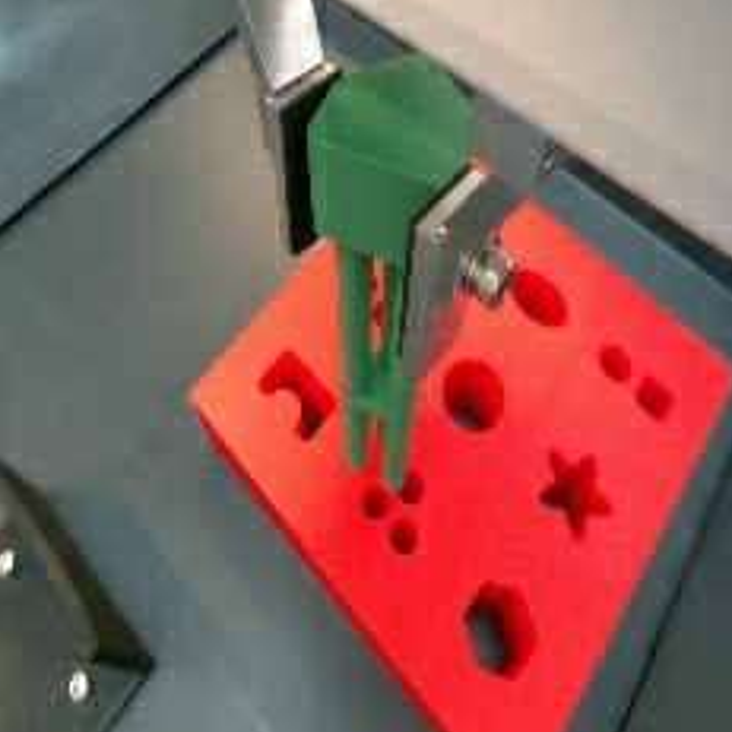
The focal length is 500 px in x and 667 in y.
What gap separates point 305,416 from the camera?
32.3 cm

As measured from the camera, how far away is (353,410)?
21.2 cm

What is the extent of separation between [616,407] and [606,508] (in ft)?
0.15

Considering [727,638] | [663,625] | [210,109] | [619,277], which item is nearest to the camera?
[727,638]

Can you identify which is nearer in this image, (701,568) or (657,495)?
(657,495)

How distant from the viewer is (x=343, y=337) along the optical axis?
0.18m

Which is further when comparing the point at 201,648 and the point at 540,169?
the point at 201,648

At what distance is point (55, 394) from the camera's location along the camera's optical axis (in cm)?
33.5

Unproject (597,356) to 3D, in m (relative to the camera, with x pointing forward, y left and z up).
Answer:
(0.301, -0.138, 0.004)

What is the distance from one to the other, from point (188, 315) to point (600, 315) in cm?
28.1

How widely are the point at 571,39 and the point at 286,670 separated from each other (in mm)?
277

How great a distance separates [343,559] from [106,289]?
9.80 inches

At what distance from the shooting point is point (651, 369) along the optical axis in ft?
0.98

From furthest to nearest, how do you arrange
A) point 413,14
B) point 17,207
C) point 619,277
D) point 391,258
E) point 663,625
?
point 17,207 → point 619,277 → point 663,625 → point 391,258 → point 413,14

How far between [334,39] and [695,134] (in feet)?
1.55

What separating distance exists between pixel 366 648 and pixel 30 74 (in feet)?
1.37

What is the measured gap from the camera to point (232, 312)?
36.3cm

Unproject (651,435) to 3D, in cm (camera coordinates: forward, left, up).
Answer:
(28.4, -16.0, -3.0)

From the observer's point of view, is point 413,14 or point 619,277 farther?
point 619,277

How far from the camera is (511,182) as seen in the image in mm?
101

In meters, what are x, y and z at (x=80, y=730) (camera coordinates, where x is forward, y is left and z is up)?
(0.256, 0.155, -0.149)

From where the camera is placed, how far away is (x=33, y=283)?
1.204ft

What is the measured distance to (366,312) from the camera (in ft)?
0.58
